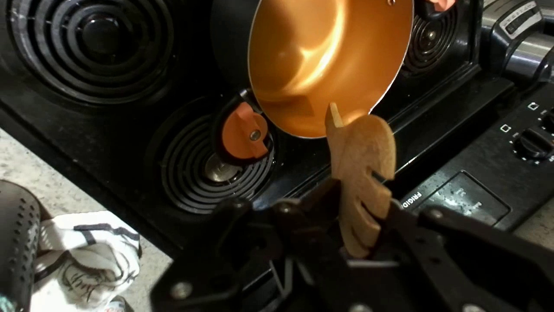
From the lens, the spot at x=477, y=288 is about 7.6cm away.
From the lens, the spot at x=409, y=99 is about 67.1cm away.
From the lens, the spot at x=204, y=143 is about 46.4cm away.
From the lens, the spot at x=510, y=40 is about 67.0cm away.
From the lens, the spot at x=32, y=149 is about 36.0cm away.
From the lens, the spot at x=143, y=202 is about 47.2cm away.
